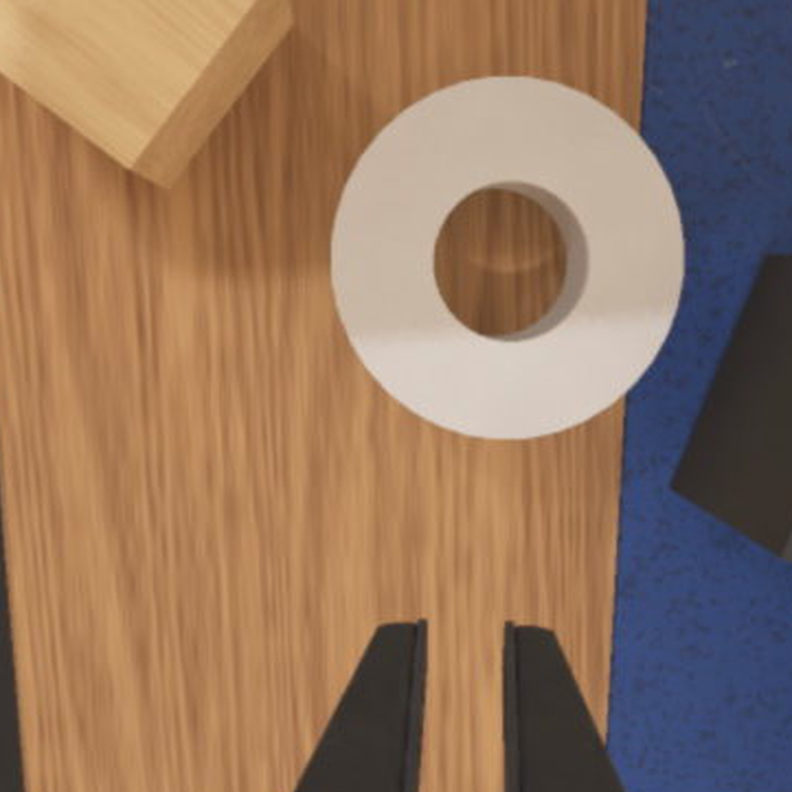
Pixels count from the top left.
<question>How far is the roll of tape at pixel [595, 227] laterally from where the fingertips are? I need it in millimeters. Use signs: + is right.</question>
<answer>25</answer>
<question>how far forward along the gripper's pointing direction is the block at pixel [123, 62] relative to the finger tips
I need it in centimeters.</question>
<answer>7.1</answer>
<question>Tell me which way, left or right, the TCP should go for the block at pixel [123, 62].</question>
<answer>left</answer>
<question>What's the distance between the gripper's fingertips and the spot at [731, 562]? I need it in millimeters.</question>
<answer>120</answer>
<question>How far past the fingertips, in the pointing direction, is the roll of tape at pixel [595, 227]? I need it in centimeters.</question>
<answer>9.3</answer>
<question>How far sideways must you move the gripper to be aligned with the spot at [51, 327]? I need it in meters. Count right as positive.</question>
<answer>-0.089</answer>
